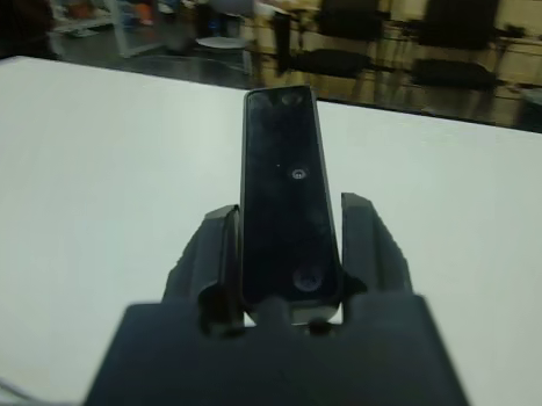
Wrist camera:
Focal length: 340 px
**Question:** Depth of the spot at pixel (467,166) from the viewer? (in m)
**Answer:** roughly 0.397 m

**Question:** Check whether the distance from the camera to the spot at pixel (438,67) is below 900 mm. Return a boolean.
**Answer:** false

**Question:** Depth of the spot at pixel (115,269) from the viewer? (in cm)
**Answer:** roughly 26.7 cm

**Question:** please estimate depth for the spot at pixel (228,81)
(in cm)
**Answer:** roughly 290.1 cm

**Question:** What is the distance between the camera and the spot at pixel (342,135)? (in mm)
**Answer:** roughly 471 mm

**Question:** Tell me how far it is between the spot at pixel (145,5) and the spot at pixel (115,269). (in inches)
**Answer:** roughly 186.8 in

